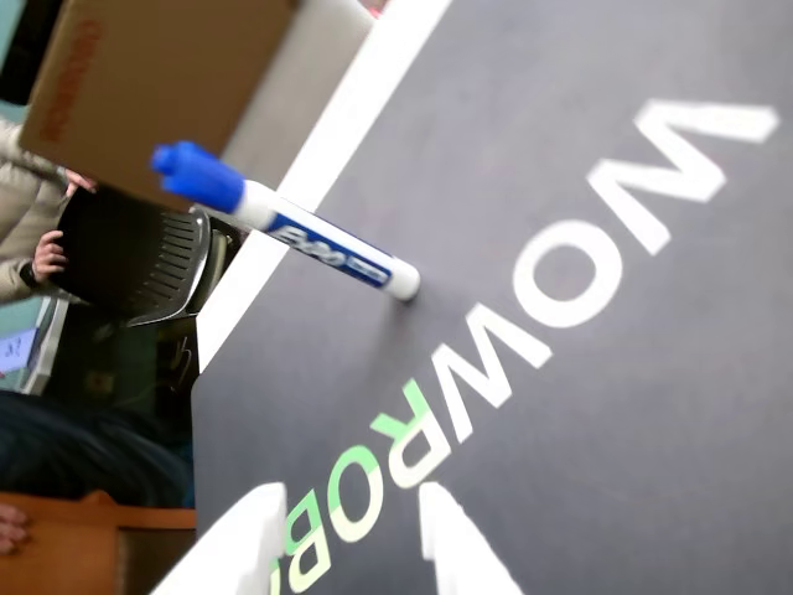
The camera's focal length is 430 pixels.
Input: Does the blue cap at [193, 174] measure wider than 4 centimeters?
Output: No
Input: In comparison to the cardboard box at [139, 74], how is the blue cap at [193, 174] placed relative to the camera: farther or closer?
Output: closer
Input: Up or down: where is the blue cap at [193, 174] in the image relative to the cardboard box at [139, 74]?
Output: down
Input: For horizontal centring in the photo, must the blue cap at [193, 174] travel left or right?
Output: right
